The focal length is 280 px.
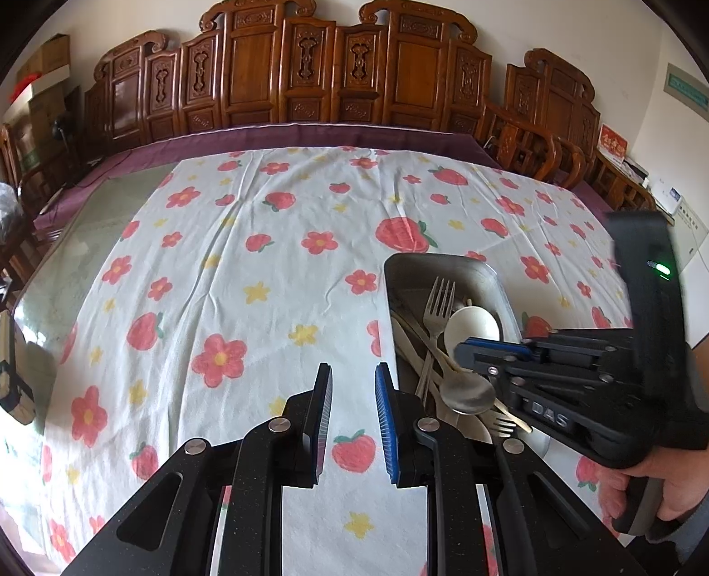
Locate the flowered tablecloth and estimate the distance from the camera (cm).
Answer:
(246, 275), 30.5 cm

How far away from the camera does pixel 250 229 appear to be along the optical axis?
359 mm

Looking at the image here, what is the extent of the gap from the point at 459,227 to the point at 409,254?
182mm

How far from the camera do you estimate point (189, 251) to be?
325 millimetres

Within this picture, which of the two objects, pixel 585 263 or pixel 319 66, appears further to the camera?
pixel 319 66

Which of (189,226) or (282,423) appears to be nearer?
(282,423)

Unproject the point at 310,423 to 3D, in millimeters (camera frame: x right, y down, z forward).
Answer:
(-14, 43, 81)

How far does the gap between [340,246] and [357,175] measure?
0.201m

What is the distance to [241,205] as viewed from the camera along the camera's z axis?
39.6 cm

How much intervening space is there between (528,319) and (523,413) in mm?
229

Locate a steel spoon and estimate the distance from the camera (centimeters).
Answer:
(468,393), 19.1 centimeters

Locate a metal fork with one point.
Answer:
(439, 302)

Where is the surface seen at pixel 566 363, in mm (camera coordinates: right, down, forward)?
(140, 47, 140)

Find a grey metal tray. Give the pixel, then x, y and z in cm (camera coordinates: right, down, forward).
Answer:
(446, 266), at (9.6, -2.3, 28.1)

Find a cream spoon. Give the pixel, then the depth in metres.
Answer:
(473, 327), 0.249 metres

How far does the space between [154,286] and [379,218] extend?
1.051 ft

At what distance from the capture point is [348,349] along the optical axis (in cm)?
25.7

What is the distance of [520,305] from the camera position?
1.021ft

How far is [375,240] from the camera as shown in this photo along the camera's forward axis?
36.0cm

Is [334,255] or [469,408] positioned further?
[334,255]

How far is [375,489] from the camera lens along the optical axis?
175mm

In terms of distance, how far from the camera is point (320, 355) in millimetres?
250
